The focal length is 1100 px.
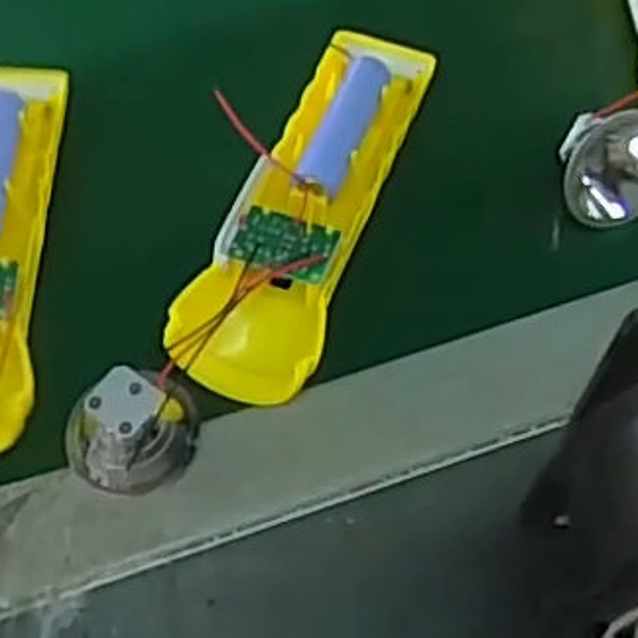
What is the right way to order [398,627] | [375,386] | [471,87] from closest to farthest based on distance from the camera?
[398,627] → [375,386] → [471,87]

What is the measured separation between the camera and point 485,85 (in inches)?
19.20

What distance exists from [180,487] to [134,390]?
0.037m

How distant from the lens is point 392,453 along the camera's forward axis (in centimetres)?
35.9

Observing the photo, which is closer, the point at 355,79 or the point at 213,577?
the point at 213,577

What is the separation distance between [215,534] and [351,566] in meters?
0.045

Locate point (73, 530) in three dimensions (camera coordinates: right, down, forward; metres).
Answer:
(-0.079, 0.068, 0.346)

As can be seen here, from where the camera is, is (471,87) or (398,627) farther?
(471,87)

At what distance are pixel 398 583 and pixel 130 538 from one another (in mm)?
86

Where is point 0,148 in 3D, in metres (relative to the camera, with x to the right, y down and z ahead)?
(-0.113, -0.060, 0.390)

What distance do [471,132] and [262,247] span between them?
0.150 metres

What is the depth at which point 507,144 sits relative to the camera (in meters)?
0.474

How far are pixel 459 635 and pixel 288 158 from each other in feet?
0.562

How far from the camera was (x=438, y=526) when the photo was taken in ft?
1.126

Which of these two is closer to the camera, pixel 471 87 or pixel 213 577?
pixel 213 577

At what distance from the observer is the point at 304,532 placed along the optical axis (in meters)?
0.346

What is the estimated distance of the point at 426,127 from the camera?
1.615 feet

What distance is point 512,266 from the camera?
460 mm

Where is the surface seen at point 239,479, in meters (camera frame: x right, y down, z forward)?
(-0.026, 0.052, 0.355)

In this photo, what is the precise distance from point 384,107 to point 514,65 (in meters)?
0.098

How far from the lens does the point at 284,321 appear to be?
36.3 cm

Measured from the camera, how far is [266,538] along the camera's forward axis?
13.59 inches

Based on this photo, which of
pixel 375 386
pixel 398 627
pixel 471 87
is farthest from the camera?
pixel 471 87
